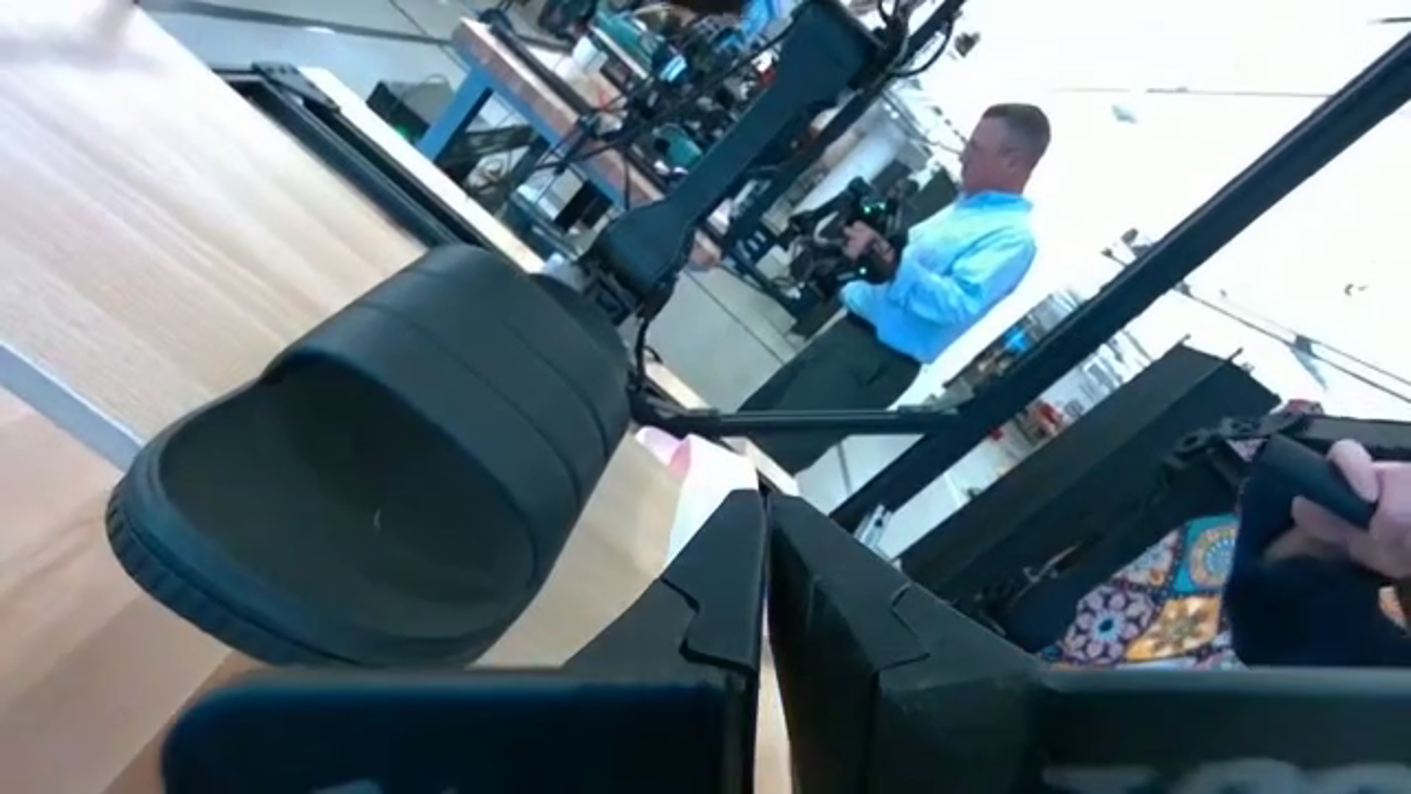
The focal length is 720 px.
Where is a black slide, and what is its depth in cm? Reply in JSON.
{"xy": [345, 510], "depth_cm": 17.5}
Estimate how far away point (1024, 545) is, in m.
2.911
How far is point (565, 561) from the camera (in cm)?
27.6
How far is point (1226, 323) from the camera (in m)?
3.792
